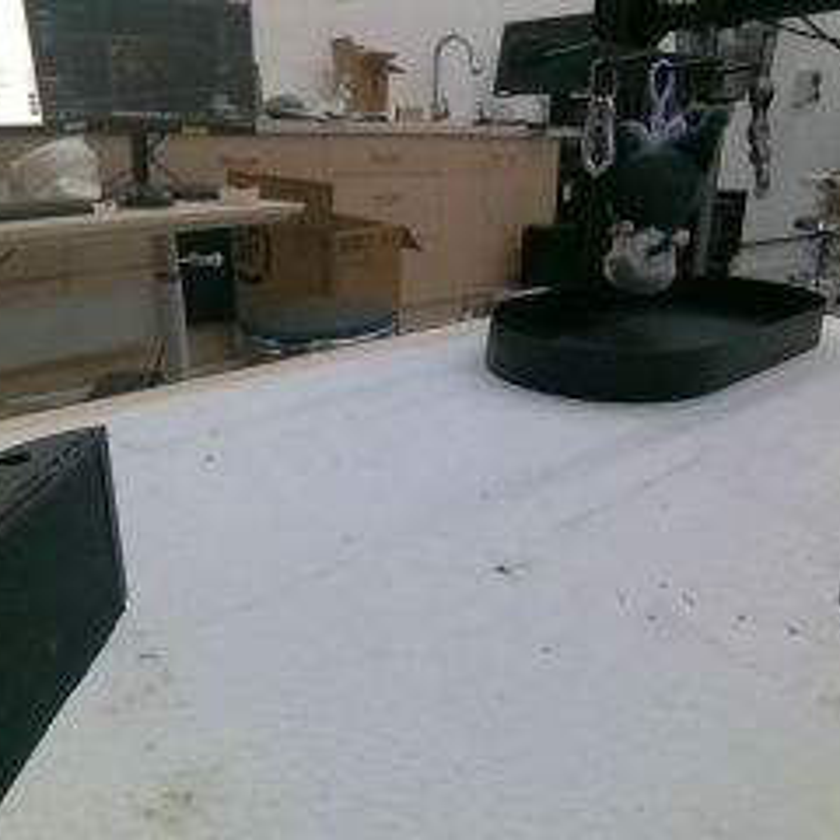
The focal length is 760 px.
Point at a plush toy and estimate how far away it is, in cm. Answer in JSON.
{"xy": [656, 173], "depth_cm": 52.3}
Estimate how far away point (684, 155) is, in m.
0.529
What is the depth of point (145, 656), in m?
0.215
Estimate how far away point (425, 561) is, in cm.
26.3
